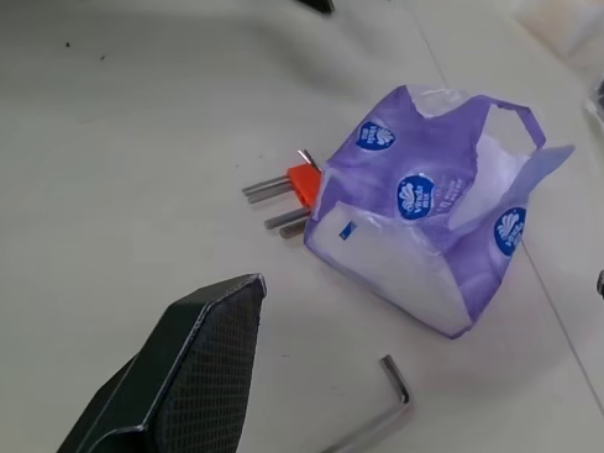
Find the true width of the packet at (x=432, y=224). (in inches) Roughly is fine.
4 inches or so.

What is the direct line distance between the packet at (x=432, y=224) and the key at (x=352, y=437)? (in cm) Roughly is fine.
Best guess: 10 centimetres.

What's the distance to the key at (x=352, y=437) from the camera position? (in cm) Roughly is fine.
I'd say 20 centimetres.

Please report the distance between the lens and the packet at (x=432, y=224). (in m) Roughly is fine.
0.22 metres or so.

